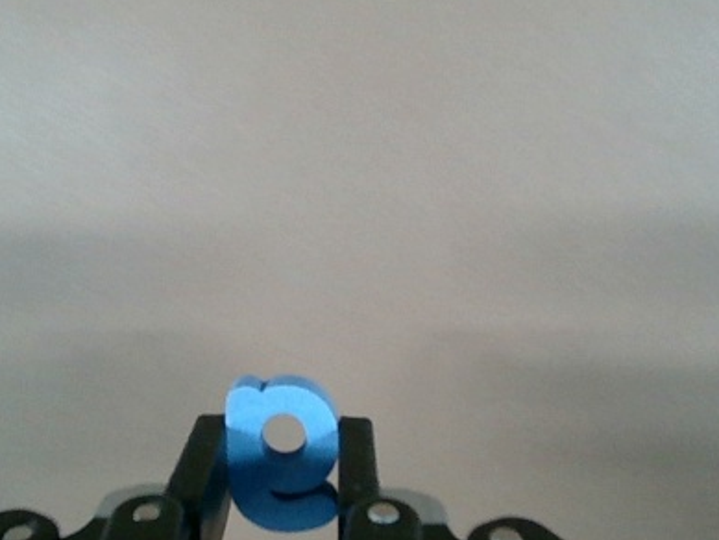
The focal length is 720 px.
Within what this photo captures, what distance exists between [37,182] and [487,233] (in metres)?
0.184

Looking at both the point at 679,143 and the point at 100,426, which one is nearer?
the point at 679,143

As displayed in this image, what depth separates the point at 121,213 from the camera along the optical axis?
0.288 meters

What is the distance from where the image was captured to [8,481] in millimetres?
306

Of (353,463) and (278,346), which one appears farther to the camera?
(278,346)

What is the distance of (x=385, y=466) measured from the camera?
29.8cm

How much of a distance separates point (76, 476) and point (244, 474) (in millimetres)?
193

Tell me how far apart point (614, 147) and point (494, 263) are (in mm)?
64

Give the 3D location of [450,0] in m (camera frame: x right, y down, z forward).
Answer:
(0.035, -0.104, 0.271)

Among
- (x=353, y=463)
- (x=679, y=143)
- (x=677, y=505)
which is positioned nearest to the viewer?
(x=353, y=463)

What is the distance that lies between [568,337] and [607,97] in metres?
0.094

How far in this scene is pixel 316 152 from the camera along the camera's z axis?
0.922ft

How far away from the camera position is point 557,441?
293 millimetres

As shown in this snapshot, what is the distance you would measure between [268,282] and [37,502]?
13.9 cm

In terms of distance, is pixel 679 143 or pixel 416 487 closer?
pixel 679 143

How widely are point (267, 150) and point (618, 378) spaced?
164mm

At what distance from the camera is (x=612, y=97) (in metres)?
0.273

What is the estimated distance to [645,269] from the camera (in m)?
0.282

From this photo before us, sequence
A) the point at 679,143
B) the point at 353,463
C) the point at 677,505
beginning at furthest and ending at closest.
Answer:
1. the point at 677,505
2. the point at 679,143
3. the point at 353,463

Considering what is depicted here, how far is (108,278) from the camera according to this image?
0.958 ft

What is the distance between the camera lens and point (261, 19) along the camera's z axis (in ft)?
0.901

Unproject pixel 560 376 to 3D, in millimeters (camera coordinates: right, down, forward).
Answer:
(79, 41, 290)

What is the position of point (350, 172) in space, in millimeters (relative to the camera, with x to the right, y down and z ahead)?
(-4, -39, 282)
